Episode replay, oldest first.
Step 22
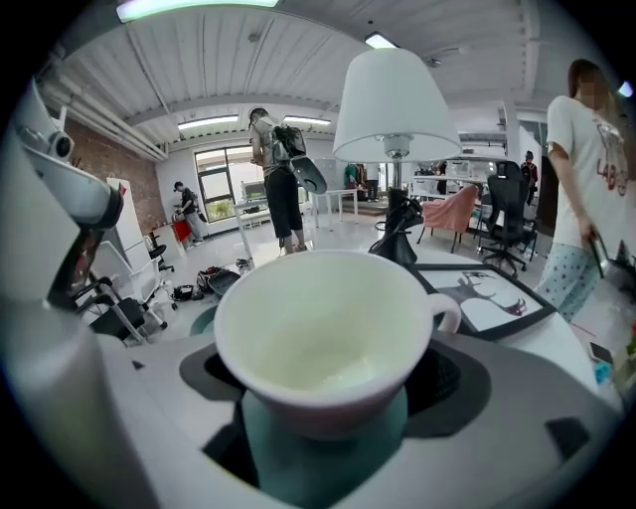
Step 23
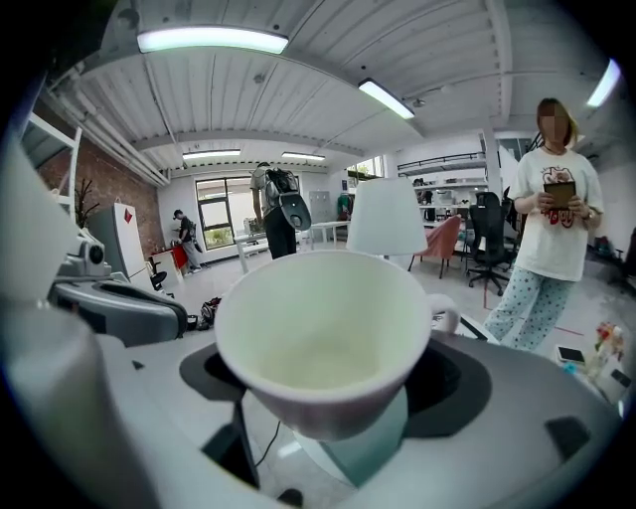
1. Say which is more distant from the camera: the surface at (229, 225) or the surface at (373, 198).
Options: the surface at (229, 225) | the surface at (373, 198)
the surface at (229, 225)
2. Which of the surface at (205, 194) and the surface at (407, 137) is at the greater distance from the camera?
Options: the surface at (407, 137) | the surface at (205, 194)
the surface at (205, 194)
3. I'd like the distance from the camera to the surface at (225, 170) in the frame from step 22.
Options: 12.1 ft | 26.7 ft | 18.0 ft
12.1 ft
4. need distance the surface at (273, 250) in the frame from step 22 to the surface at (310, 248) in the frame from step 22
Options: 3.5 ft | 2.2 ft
2.2 ft
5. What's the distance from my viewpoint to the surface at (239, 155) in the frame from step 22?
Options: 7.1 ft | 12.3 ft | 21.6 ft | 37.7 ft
12.3 ft
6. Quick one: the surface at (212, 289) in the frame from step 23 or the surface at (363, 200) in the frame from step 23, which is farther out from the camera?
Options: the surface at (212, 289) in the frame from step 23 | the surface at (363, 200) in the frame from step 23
the surface at (212, 289) in the frame from step 23
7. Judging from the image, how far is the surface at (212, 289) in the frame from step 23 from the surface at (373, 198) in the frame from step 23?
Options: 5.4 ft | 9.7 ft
9.7 ft
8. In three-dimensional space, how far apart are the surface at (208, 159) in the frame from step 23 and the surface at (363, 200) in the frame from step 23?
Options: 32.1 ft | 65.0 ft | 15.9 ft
15.9 ft
